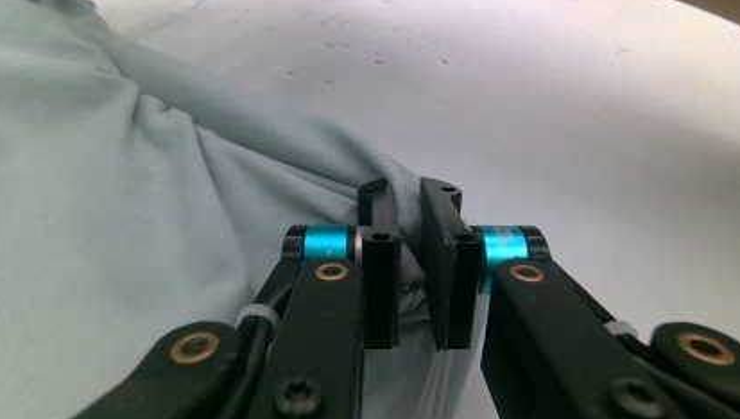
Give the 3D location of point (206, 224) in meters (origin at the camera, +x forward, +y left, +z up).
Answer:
(0.125, 0.053, -0.005)

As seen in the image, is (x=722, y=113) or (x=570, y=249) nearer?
(x=570, y=249)

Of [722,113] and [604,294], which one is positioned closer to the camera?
[604,294]

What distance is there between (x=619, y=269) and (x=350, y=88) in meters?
0.14

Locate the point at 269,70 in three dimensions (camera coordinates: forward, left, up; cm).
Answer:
(19.0, 4.9, 6.8)

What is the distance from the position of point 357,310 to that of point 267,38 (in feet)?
0.62

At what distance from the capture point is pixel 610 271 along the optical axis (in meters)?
0.13

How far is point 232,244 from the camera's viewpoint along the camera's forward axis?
118 millimetres

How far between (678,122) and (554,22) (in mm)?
96

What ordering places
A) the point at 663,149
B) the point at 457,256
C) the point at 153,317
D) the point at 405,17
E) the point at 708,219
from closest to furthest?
1. the point at 457,256
2. the point at 153,317
3. the point at 708,219
4. the point at 663,149
5. the point at 405,17

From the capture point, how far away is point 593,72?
0.20 metres

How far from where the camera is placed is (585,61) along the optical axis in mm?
211

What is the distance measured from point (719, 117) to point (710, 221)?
0.240 ft

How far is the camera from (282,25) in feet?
0.70

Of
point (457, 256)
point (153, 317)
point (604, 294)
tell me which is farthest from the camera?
point (604, 294)

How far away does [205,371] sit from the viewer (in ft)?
0.17

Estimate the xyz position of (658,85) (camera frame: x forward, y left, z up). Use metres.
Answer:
(0.202, -0.151, 0.065)

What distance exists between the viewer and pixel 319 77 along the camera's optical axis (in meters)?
0.19

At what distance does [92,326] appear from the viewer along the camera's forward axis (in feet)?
0.33

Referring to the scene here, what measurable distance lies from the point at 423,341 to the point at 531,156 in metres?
0.10

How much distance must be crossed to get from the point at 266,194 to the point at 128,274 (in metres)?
0.05

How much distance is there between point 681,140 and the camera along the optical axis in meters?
0.18

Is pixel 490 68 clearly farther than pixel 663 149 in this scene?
Yes
